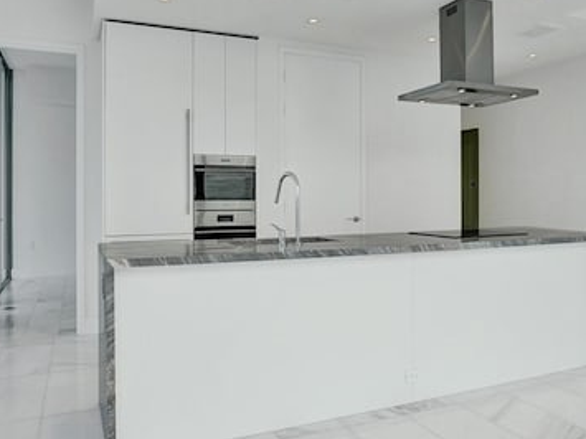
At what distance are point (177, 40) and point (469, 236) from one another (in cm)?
254

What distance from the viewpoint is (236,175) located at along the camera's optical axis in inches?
166

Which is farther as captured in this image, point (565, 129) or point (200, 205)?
point (565, 129)

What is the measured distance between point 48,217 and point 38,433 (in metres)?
5.14

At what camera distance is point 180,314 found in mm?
2418

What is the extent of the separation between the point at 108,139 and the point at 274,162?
1319 mm

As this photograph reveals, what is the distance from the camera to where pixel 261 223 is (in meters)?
4.37

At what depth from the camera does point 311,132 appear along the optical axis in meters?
4.51

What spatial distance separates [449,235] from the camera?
3.46 meters

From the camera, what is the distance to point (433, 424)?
275 cm

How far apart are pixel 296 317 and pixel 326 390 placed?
42cm

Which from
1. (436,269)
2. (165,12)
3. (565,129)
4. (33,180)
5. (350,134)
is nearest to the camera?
(436,269)

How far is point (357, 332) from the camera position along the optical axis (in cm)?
282

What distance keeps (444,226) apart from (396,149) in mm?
942

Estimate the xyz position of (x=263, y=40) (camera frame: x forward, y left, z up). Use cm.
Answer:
(429, 25, 148)

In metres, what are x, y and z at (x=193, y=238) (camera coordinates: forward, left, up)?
(4.08, 0.76, -0.14)

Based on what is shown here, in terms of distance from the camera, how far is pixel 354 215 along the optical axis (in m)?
4.70

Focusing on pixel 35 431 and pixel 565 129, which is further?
pixel 565 129

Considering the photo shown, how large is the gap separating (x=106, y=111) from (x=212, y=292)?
1.96 metres

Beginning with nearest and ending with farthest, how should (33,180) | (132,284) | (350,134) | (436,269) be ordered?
1. (132,284)
2. (436,269)
3. (350,134)
4. (33,180)

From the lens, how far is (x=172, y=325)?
7.89ft

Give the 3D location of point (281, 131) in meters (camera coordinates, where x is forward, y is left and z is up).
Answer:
(4.38, 0.10, 0.74)

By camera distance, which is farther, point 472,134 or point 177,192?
point 472,134
